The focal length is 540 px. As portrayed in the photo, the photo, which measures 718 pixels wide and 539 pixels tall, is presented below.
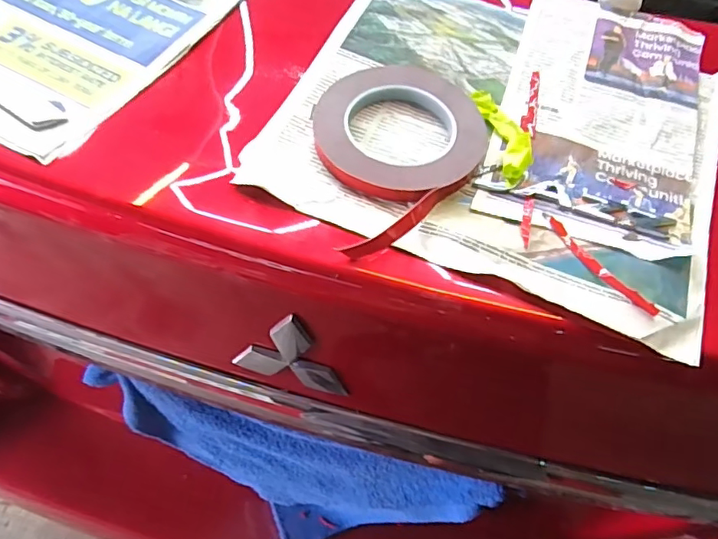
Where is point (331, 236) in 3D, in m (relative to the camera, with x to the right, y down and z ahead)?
(-0.017, -0.021, 0.349)

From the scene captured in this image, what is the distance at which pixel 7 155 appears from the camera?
368 millimetres

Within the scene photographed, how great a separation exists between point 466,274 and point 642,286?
0.114m

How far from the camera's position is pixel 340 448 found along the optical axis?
0.559 metres

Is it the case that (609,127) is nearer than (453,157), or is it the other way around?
(453,157)

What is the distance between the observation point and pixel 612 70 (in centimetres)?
45.2

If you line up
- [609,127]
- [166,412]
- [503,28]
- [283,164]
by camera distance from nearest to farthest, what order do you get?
[283,164] < [609,127] < [503,28] < [166,412]

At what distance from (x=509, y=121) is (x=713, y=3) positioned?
28.5 cm

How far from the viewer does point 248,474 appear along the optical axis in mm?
636

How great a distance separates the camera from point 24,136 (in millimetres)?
383

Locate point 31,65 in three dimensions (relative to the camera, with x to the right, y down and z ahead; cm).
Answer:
(-25.1, -15.7, 42.8)

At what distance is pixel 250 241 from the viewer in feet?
1.143

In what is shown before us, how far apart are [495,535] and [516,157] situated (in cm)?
64.6

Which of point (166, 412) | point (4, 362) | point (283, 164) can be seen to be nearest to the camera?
point (283, 164)

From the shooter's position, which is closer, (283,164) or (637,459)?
(283,164)

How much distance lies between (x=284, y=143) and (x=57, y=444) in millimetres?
615

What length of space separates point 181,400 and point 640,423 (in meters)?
0.988

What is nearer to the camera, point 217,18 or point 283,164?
point 283,164

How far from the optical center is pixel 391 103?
0.424 m

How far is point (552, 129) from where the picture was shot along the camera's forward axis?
16.39 inches

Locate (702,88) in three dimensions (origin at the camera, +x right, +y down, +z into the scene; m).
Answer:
(0.291, -0.153, 0.449)

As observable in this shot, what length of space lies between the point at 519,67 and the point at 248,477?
1.717ft

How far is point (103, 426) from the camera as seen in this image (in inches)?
30.69
